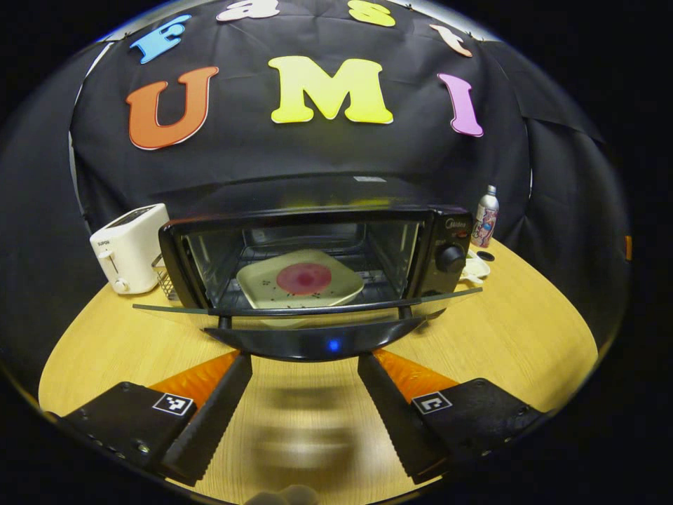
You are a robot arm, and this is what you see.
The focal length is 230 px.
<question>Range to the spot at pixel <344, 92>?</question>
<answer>0.438 meters</answer>
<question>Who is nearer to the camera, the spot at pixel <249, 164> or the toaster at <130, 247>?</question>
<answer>the toaster at <130, 247></answer>
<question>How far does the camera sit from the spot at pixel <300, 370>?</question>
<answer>0.222 meters</answer>
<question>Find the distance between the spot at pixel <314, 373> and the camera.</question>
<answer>0.219 meters</answer>
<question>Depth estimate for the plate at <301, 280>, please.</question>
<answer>0.299 meters</answer>
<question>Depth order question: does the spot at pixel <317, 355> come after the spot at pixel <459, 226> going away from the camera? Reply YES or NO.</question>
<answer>NO</answer>
